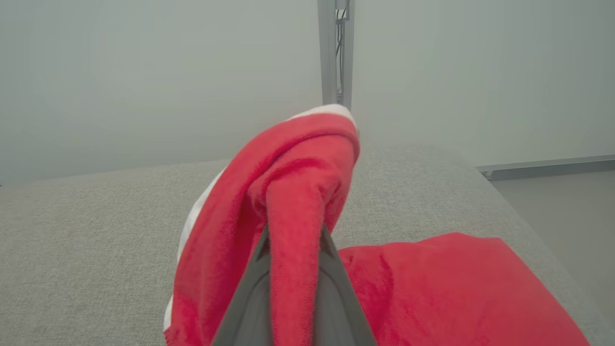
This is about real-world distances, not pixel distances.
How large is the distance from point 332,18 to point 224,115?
30.5 cm

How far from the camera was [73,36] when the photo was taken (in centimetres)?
50.4

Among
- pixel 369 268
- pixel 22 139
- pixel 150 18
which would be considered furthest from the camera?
pixel 22 139

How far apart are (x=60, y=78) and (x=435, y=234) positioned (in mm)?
745

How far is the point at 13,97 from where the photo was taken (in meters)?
0.565

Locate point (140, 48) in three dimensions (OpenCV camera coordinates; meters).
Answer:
(-0.332, -0.248, 0.533)

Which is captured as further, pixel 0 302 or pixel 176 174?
pixel 176 174

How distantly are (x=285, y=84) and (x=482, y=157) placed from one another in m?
0.525

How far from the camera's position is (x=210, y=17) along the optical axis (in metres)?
0.510

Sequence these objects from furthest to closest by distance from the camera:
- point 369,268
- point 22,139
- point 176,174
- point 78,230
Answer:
point 22,139, point 176,174, point 78,230, point 369,268

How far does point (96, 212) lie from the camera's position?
1.006 feet

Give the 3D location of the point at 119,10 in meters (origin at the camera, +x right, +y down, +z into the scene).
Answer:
(-0.348, -0.302, 0.488)

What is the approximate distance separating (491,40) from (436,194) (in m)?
0.439

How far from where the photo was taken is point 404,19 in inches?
20.95

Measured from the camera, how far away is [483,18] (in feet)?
1.743

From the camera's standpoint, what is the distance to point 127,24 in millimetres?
504

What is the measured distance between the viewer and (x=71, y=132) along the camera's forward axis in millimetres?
632

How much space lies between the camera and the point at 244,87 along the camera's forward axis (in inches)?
23.48

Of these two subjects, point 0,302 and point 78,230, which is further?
point 78,230

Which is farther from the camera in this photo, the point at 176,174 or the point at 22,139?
the point at 22,139

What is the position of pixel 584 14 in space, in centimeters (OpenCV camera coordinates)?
(52.1, -29.7, 52.5)

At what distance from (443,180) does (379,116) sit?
14.20 inches

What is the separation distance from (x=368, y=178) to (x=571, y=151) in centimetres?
71.0
